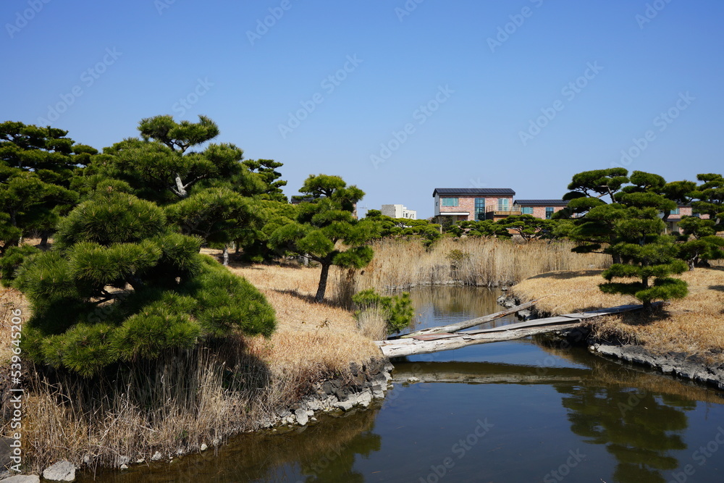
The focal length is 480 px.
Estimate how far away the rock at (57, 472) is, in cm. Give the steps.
Edge pixels: (42, 472), (75, 474)
Physical span ~ 29.8 cm
Span in the image = sqrt((75 - 42)**2 + (474 - 472)**2) = 33 px
Distance = focal length * physical span / span in the image = 480 * 29.8 / 33 = 433.5 cm
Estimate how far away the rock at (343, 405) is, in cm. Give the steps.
Edge pixels: (332, 406), (353, 403)
Physical span ~ 28.5 cm
Span in the image = sqrt((353 - 332)**2 + (406 - 403)**2) = 21 px
Distance = focal length * physical span / span in the image = 480 * 28.5 / 21 = 651.4 cm
